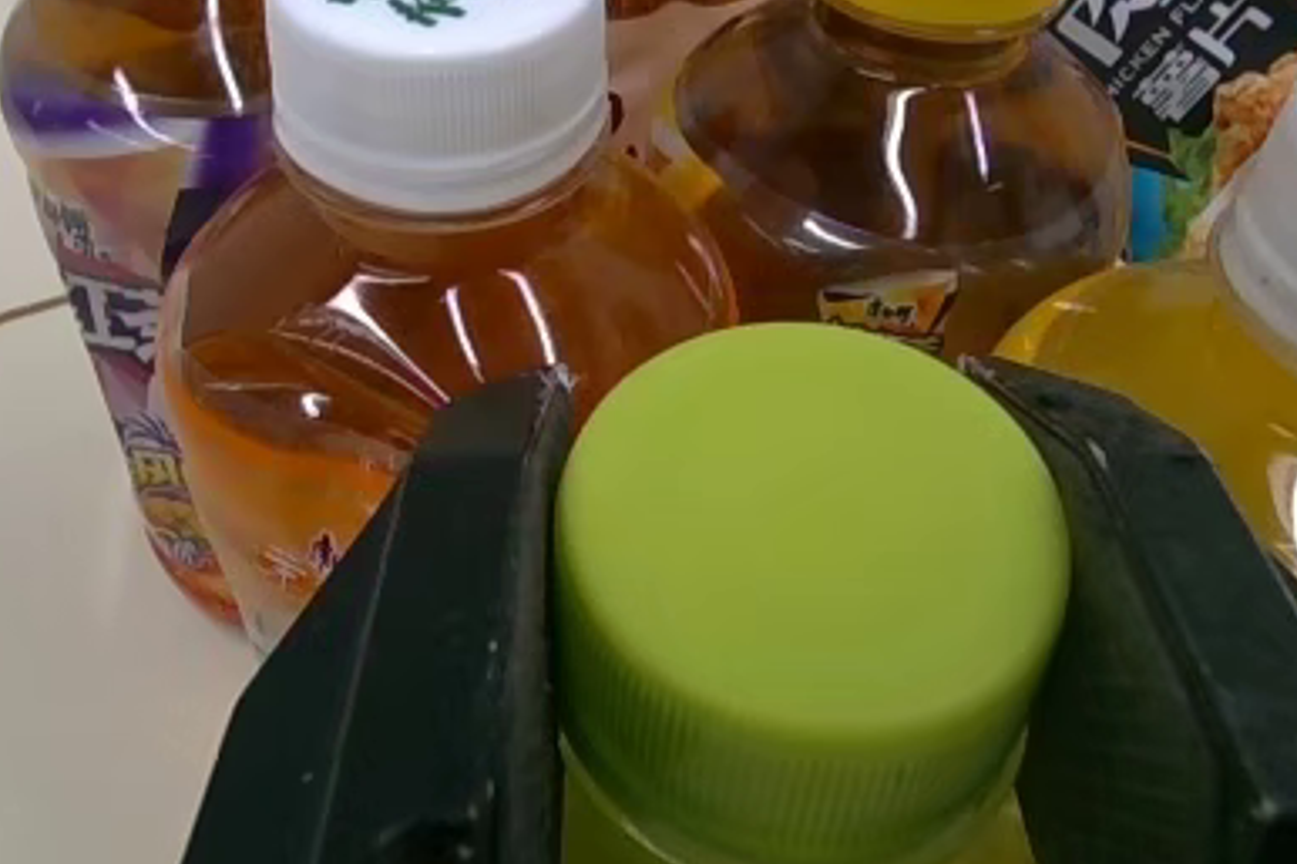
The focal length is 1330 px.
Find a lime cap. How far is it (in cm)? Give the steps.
Location: (808, 526)
Edge pixels: (559, 600), (1063, 600)
Apparent size = 1063 - 559 = 504 px
True size ~ 2.9 cm
Distance = focal length * true size / apparent size = 1330 * 2.9 / 504 = 7.7 cm
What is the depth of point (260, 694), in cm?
6.5
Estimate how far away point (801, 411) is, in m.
0.085
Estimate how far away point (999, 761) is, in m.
0.076
